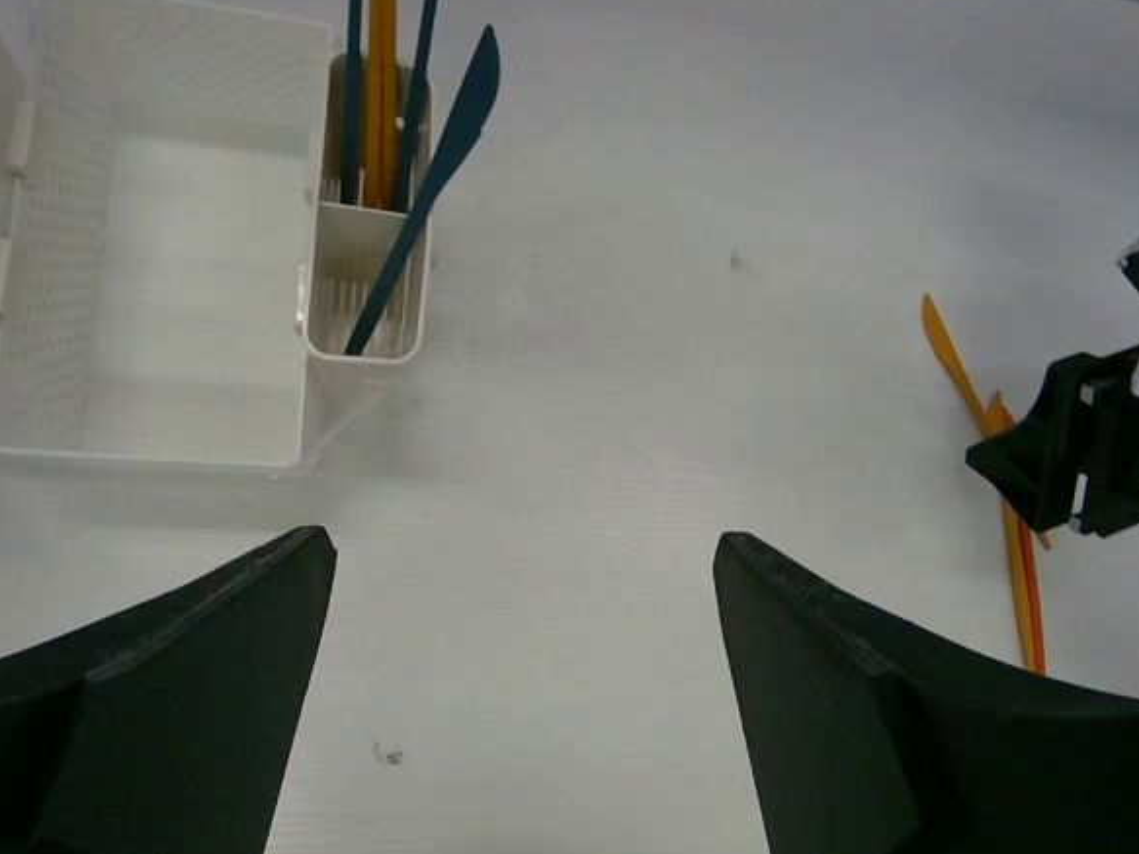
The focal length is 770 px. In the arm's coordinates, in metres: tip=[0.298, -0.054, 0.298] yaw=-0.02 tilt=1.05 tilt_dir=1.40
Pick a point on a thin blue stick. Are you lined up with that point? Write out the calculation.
Thin blue stick: pixel (417, 88)
Where the gripper would land if it went straight down: (412, 558)
Gap right in the image ~ -0.015 m
Gap up in the image ~ 0.188 m
Image right, in the arm's axes = (cos(yaw), sin(yaw)) = (cos(-0.02), sin(-0.02)) = (1.000, -0.020)
Image up, in the arm's axes = (-sin(yaw), cos(yaw)) = (0.020, 1.000)
Move = gap right * image right + gap up * image up = -0.015 * (1.000, -0.020) + 0.188 * (0.020, 1.000) = (-0.011, 0.188) m
New position = tip + move = (0.298, -0.054) + (-0.011, 0.188) = (0.287, 0.134) m
Length of the move = sqrt((-0.011)**2 + 0.188**2) = 0.188 m
Lined up (within 0.02 m)? 0.188 >= 0.02, so no
